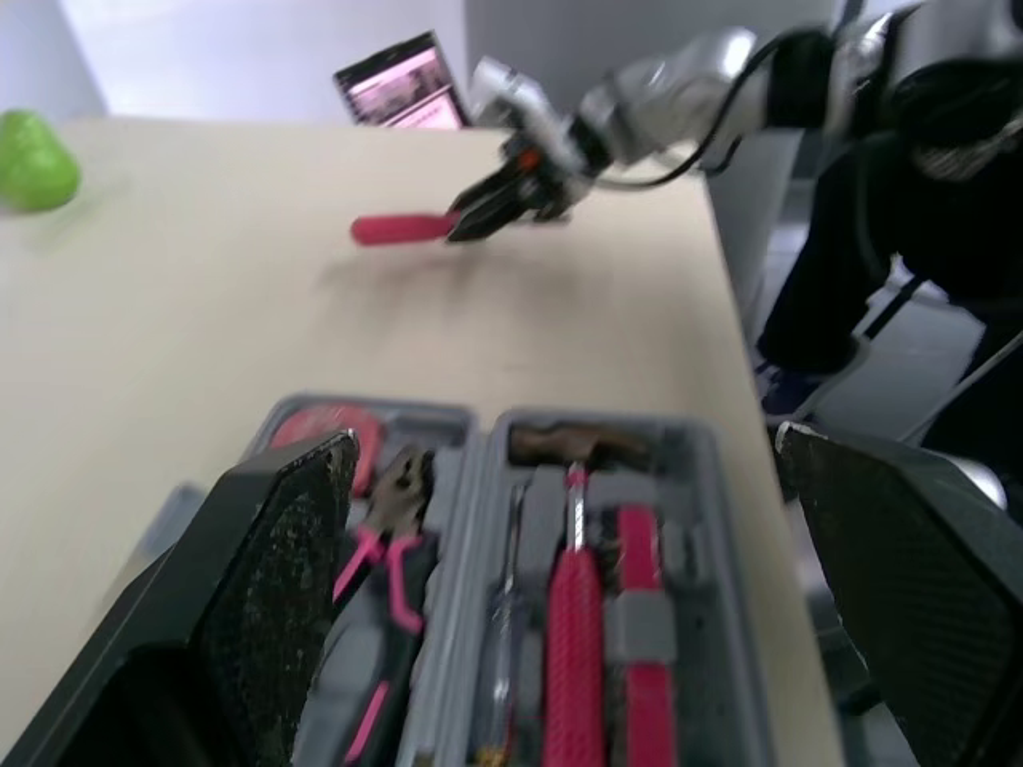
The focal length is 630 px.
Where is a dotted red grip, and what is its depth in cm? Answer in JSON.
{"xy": [573, 727], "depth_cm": 22.2}
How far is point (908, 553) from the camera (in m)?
0.071
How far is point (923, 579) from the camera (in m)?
0.069
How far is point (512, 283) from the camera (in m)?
0.481
